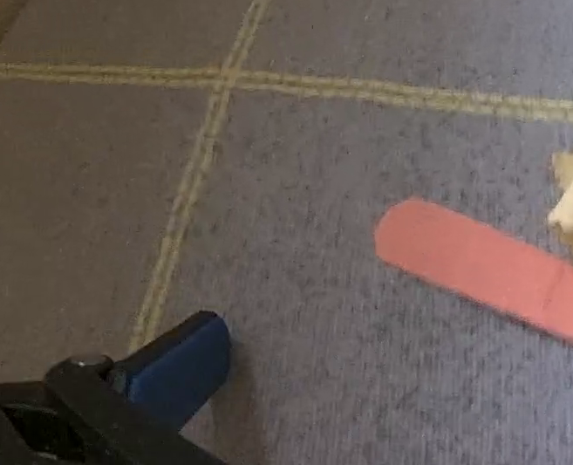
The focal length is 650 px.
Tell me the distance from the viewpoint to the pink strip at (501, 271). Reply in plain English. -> About 0.155 metres.
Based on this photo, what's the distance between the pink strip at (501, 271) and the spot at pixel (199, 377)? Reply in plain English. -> I'd say 0.078 metres.
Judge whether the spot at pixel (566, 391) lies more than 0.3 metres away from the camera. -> No
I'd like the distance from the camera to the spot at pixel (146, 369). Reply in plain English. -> It's 0.117 metres away.
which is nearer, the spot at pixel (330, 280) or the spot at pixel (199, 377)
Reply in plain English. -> Going with the spot at pixel (199, 377).
